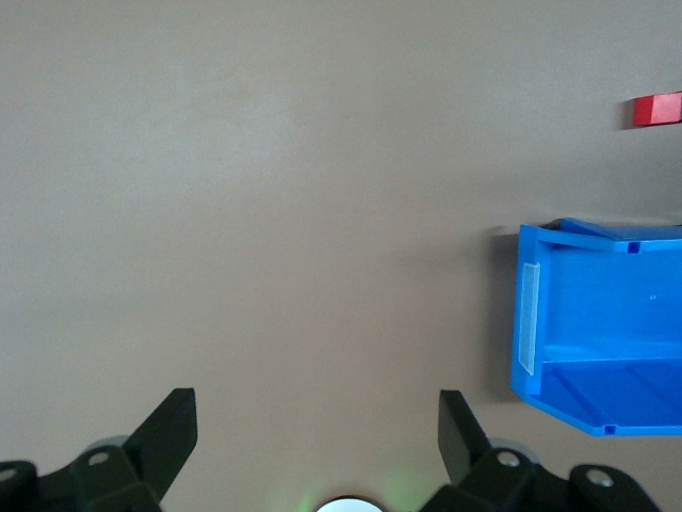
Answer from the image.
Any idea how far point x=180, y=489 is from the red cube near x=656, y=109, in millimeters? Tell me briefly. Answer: I get 895mm.
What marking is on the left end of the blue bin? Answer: A pale, narrow rectangular strip
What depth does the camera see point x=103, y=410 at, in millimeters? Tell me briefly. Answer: Roughly 673mm from the viewpoint.
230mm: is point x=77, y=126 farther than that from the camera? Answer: yes
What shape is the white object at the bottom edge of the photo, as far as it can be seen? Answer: Its visible part is rounded, like the top of a circle.
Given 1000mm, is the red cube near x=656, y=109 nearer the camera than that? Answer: yes
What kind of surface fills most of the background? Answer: It is a plain, smooth-looking greyish-beige surface.
